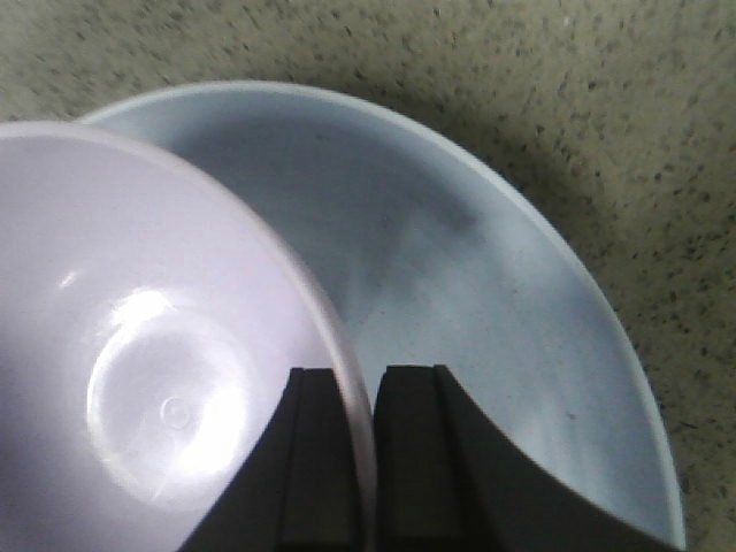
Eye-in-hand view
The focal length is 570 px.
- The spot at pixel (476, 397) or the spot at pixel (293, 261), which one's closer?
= spot at pixel (293, 261)
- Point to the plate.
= (495, 289)
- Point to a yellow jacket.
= no yellow jacket in this image
